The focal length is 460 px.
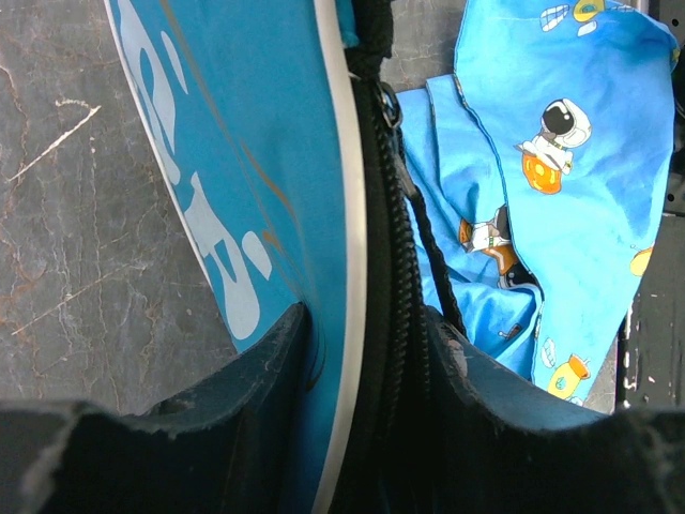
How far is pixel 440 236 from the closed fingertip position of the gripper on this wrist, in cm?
16.6

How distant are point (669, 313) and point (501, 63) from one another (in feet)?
0.735

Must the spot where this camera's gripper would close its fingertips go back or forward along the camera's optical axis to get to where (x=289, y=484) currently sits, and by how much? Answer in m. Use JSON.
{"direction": "back", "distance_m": 0.052}

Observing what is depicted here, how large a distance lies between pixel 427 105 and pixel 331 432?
0.844 ft

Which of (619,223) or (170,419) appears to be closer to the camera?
(170,419)

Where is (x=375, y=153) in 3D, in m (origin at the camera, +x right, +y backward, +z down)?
(0.006, -0.083, -0.018)

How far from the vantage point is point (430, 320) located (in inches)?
4.77

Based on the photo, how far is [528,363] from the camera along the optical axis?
0.291 meters

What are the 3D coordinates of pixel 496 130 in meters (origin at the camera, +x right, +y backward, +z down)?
(0.102, -0.301, -0.084)

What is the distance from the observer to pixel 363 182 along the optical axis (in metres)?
0.083

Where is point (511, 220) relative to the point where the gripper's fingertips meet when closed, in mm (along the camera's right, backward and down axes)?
(99, -137, -42)

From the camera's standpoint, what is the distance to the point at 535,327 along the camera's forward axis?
283mm

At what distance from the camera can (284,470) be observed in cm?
9.2

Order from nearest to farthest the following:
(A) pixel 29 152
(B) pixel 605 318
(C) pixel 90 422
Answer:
(C) pixel 90 422, (A) pixel 29 152, (B) pixel 605 318

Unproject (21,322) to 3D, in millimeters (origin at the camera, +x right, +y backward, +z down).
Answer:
(-185, -278, 38)

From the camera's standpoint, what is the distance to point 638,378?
12.79 inches

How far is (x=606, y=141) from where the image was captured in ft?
1.032

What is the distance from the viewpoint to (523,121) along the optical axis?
1.040 ft

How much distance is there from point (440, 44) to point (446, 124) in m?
0.075

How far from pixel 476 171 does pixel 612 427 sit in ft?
0.868

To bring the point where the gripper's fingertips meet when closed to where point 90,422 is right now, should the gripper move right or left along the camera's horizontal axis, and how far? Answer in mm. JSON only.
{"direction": "left", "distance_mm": 27}

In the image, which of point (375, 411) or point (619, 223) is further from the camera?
point (619, 223)

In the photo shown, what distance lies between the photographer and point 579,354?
0.998 feet

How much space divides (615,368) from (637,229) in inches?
4.03

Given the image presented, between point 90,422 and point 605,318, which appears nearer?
point 90,422

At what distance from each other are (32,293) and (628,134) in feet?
1.307

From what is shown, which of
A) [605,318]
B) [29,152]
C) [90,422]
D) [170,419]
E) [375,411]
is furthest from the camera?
[605,318]
